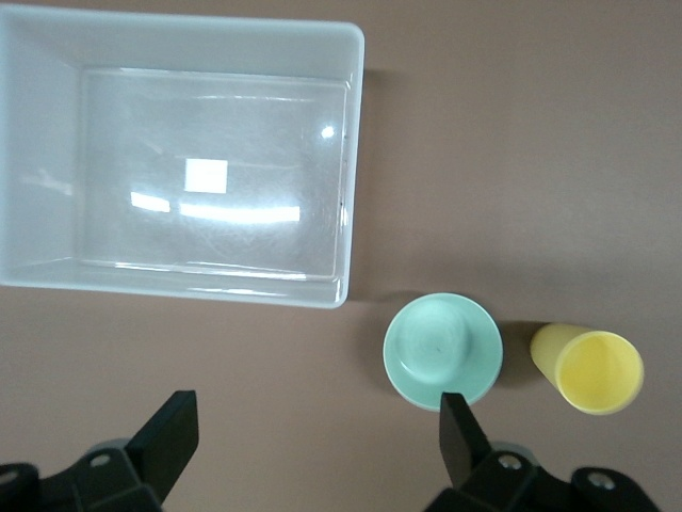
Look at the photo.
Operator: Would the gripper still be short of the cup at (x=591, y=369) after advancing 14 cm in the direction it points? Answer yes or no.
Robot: Yes.
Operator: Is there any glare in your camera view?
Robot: Yes, bright light reflects off the bottom of the plastic bin.
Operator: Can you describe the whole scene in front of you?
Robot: I'm looking down at a plain brownish surface with a large, empty translucent bin at the upper left. To the lower right of it are a pale green bowl and a yellow cup tilted toward the right in my view. My two black gripper fingers reach in from the bottom edge.
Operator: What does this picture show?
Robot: It shows a translucent plastic bin, a pale green bowl and a yellow cup on a plain brownish surface, with two black gripper fingers at the bottom edge.
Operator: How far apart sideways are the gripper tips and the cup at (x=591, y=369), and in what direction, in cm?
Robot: Right 26.1 cm.
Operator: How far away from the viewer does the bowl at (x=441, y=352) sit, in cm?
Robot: Around 45.9 cm.
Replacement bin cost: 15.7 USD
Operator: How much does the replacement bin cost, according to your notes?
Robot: 15.7 USD
